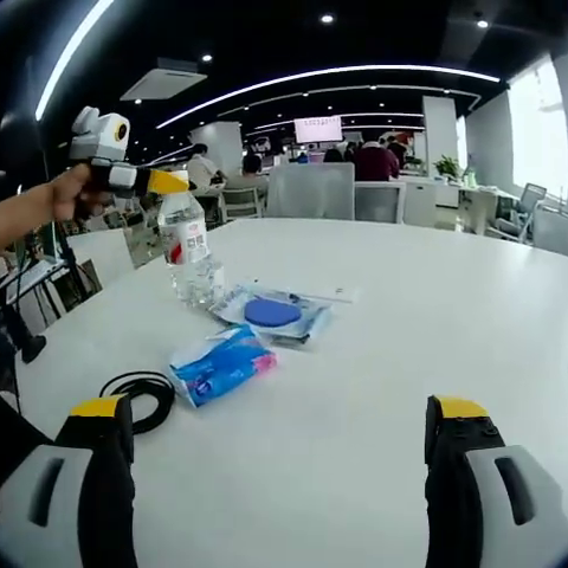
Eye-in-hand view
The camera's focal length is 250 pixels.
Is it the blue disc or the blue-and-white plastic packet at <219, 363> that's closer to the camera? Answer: The blue-and-white plastic packet.
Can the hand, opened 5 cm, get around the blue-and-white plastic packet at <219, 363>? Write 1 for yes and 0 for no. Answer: 0
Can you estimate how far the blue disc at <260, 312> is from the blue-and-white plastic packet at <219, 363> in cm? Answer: 15.1 cm.
